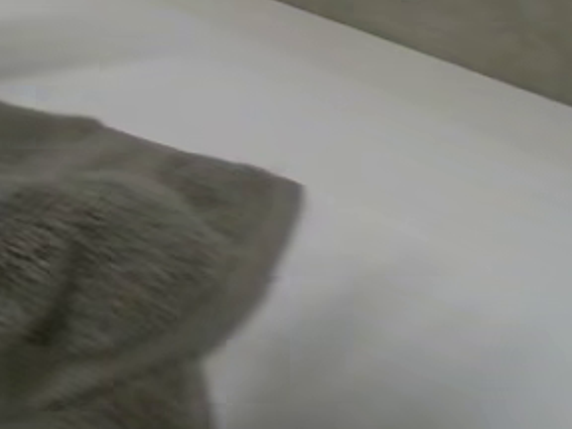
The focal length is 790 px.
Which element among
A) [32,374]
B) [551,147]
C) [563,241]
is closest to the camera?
[32,374]

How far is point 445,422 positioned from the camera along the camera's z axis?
0.261 m

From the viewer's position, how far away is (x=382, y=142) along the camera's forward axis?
1.558 ft

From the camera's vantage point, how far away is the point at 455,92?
61.2cm

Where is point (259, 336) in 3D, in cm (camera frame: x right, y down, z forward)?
(-1.0, 4.1, 27.6)

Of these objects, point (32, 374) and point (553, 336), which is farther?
point (553, 336)

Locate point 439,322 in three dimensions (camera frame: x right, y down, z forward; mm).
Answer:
(58, 40, 313)

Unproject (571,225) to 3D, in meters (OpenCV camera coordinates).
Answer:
(0.149, 0.004, 0.428)

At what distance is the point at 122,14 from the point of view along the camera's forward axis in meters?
0.610

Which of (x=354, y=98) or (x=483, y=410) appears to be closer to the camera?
(x=483, y=410)

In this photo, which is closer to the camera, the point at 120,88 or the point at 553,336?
the point at 553,336

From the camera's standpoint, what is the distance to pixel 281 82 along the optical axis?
538mm

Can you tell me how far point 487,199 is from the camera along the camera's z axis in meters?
0.432

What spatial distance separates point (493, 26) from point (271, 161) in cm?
35.1

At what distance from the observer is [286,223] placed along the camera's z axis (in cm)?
35.2

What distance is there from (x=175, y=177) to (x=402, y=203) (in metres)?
0.116

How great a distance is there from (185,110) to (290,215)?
0.127m

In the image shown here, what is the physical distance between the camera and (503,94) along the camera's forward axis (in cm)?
64.5

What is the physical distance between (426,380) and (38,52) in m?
0.335

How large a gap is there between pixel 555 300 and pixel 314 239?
0.105 m

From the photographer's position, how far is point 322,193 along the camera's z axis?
1.281ft

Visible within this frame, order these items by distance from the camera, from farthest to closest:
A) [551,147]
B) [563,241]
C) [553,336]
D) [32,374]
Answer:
[551,147] → [563,241] → [553,336] → [32,374]

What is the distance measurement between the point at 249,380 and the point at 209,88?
27.4cm
